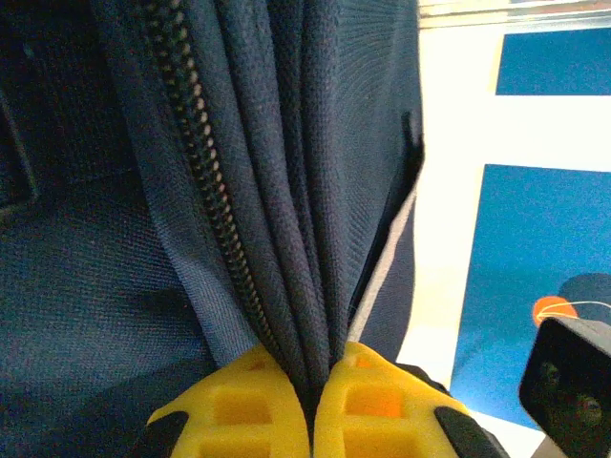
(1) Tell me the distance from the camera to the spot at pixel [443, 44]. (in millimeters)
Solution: 630
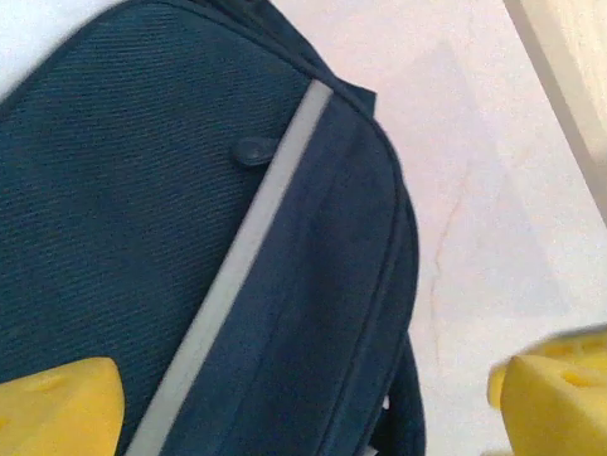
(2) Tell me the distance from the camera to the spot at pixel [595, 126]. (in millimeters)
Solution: 568
